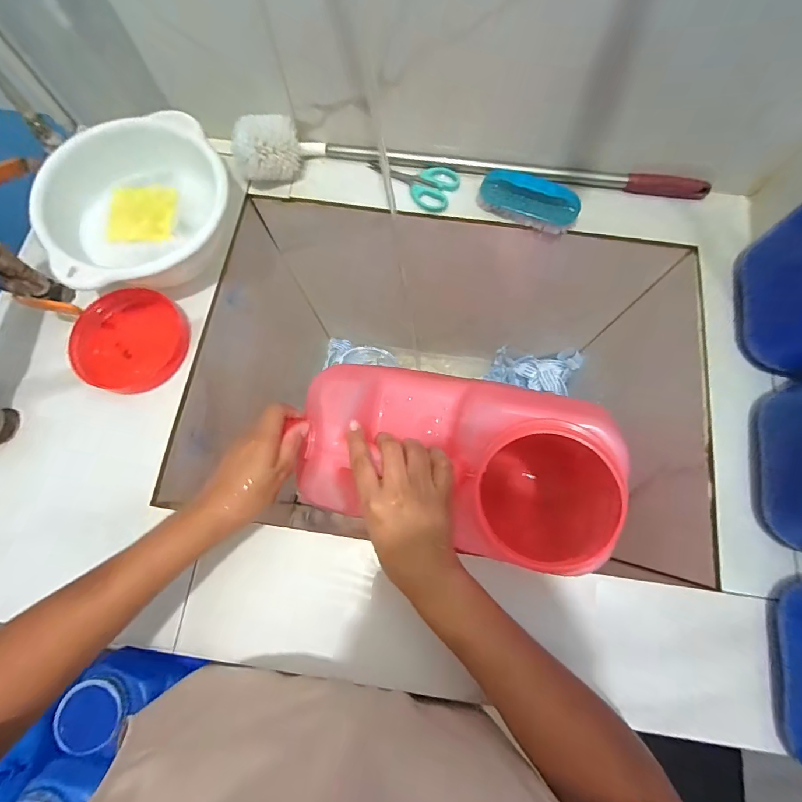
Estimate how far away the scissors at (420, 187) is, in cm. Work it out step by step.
Edges: (368, 167), (458, 174)
True size across the view ≈ 11.9 cm
Apparent size = √((458 - 368)² + (174 - 167)²) = 90 px
Focal length ≈ 410 px
Distance = focal length · true size / apparent size = 410 · 11.9 / 90 = 54.2 cm
